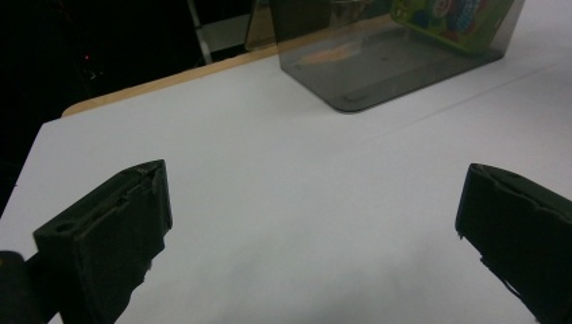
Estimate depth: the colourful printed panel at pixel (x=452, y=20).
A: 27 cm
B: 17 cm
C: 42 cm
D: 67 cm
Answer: A
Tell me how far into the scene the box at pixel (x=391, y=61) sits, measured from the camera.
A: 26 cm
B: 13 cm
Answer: A
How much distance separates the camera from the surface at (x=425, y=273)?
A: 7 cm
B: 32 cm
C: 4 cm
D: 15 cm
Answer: D
